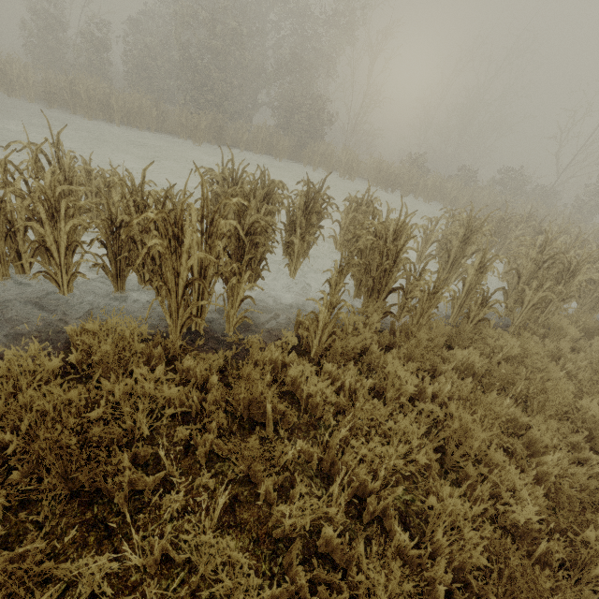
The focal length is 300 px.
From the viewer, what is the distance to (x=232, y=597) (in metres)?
1.97

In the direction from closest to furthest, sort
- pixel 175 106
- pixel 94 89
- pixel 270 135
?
pixel 94 89 → pixel 270 135 → pixel 175 106

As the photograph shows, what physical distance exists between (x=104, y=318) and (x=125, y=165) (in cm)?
938

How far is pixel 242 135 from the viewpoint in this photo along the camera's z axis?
1902 cm

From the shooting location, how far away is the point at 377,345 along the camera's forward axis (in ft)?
14.2

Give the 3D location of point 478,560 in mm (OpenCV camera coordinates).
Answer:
(1294, 1882, 2162)

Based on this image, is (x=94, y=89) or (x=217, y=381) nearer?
(x=217, y=381)

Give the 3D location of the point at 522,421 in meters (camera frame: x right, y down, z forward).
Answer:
(2.81, 1.54, 3.77)

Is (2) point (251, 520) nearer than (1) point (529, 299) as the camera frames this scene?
Yes

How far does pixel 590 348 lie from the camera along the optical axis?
584 cm

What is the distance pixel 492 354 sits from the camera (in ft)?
16.6

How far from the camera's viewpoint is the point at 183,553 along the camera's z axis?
213cm

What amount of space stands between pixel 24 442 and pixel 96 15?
30.4m

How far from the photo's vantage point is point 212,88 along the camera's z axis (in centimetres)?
1983

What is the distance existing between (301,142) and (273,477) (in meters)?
23.4

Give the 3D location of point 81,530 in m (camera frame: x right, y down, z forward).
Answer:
(-1.54, 1.63, 2.11)

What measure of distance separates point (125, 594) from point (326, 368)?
100 inches

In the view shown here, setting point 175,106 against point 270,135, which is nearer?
point 270,135

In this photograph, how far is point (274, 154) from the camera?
66.7 ft

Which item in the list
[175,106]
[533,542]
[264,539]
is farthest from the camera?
[175,106]

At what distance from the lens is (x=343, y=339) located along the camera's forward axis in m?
3.95

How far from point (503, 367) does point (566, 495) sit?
5.53 feet
